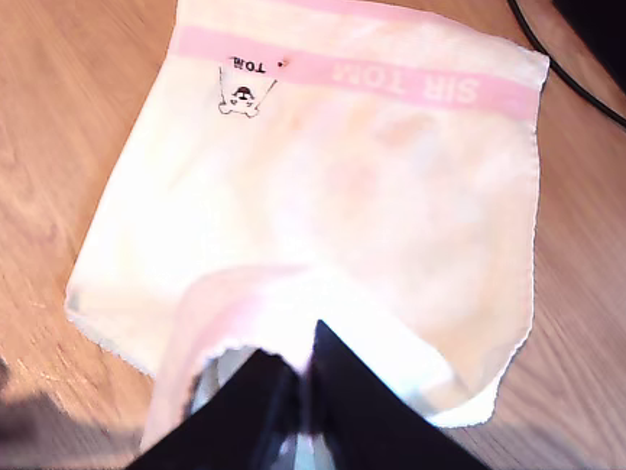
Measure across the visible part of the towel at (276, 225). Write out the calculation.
True size ≈ 23.7 cm
Endpoints: (105, 192), (532, 275)
Size in the image = √((532 − 105)² + (275 − 192)²) = 435 px
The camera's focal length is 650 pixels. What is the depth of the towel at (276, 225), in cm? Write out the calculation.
Depth = focal length × true size ÷ size in the image = 650 × 23.7 ÷ 435 = 35.4 cm
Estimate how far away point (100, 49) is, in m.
0.38
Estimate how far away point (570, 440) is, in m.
0.34
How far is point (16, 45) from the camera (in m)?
0.38
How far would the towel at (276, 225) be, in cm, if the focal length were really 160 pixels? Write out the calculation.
Depth = focal length × true size ÷ size in the image = 160 × 23.7 ÷ 435 = 8.7 cm
